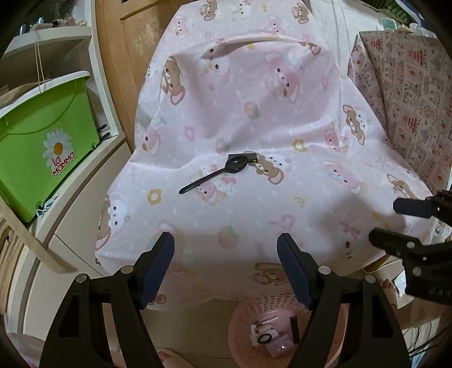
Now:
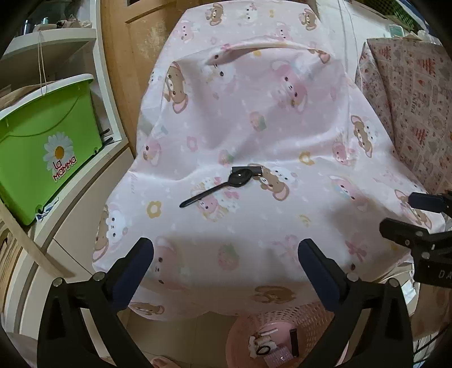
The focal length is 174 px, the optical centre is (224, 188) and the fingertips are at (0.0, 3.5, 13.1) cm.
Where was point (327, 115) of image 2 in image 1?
[319, 105]
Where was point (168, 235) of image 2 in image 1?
[170, 219]
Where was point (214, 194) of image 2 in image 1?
[212, 180]
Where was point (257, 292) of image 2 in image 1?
[256, 270]
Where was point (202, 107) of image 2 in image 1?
[199, 99]
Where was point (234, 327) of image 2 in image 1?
[235, 316]
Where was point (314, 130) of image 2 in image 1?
[307, 118]
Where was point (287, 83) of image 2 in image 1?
[279, 74]
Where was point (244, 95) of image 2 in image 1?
[238, 86]
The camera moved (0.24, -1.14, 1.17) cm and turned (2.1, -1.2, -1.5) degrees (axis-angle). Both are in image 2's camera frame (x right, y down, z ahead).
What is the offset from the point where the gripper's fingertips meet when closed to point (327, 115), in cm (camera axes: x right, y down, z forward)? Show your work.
In image 1: (319, 105)
Lens distortion: too large to triangulate
Depth ≈ 24.2 cm
Right of the camera ≈ 17.7 cm
Down from the camera ≈ -12.5 cm
From the fingertips = (right, down, depth) − fingertips = (17.7, -12.5, 24.2) − (0.0, 3.5, 13.1) = (17.7, -16.0, 11.1) cm
Is that point where the fingertips would close? no
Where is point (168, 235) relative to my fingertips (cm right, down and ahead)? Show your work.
In image 1: (170, 219)
Lens distortion: too large to triangulate
Depth ≈ 19.9 cm
Right of the camera ≈ -6.8 cm
Down from the camera ≈ 5.7 cm
From the fingertips = (right, down, depth) − fingertips = (-6.8, 5.7, 19.9) − (0.0, 3.5, 13.1) = (-6.8, 2.2, 6.8) cm
Is that point where the fingertips would close? no
